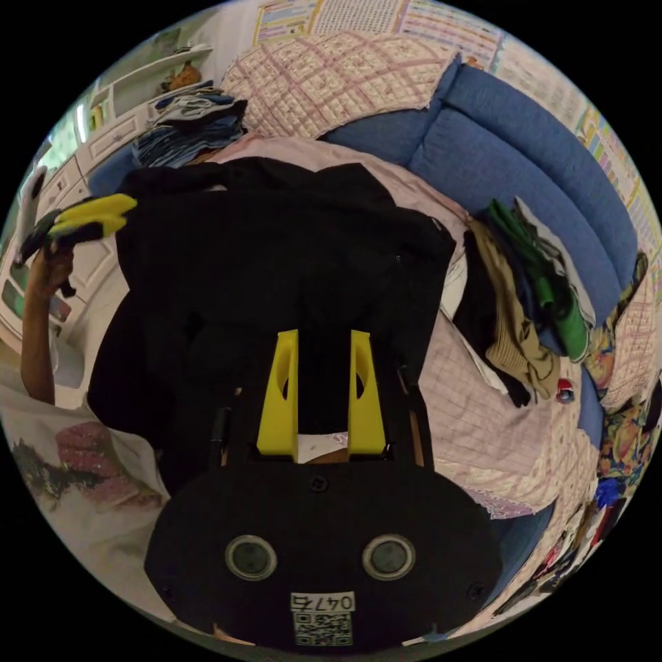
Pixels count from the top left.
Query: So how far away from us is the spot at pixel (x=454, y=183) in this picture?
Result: approximately 484 mm
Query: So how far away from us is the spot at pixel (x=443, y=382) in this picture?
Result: approximately 342 mm
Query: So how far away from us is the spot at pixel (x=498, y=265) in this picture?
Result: approximately 342 mm
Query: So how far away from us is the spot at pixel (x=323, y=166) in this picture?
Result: approximately 552 mm
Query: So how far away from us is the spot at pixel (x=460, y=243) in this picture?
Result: approximately 511 mm
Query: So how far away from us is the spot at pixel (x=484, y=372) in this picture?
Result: approximately 343 mm
